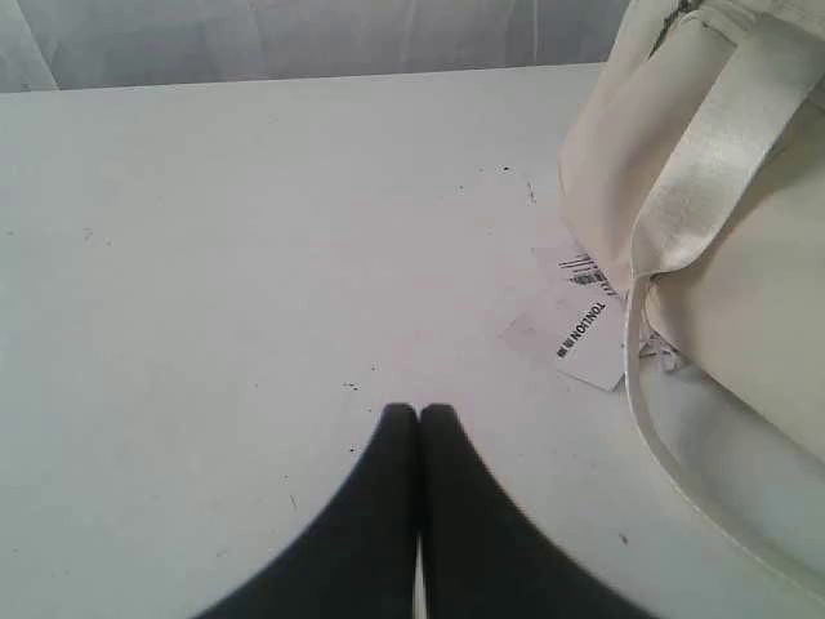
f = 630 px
Left or right: where is the duffel bag at pixel (748, 350) relative to the jaws? Answer in a sentence.
The duffel bag at pixel (748, 350) lies to the gripper's right.
Give the along-axis distance from the fingertip plane to the white paper label at pixel (587, 329). Answer in a sentence.
Measured along the approach axis, the fingertips are short of the white paper label at pixel (587, 329) by 21.0 centimetres.
How far do the fingertips need to slide left or right to match up with the white paper label at pixel (587, 329)? Answer in a sentence.
The arm's lateral step to align the jaws with the white paper label at pixel (587, 329) is 9.3 centimetres to the right.
If we only count the gripper's forward direction, how far is the duffel bag at pixel (748, 350) from the fingertips? Answer in a sentence.
Depth-wise, along the approach, the duffel bag at pixel (748, 350) lies in front of the fingers by 14.2 centimetres.
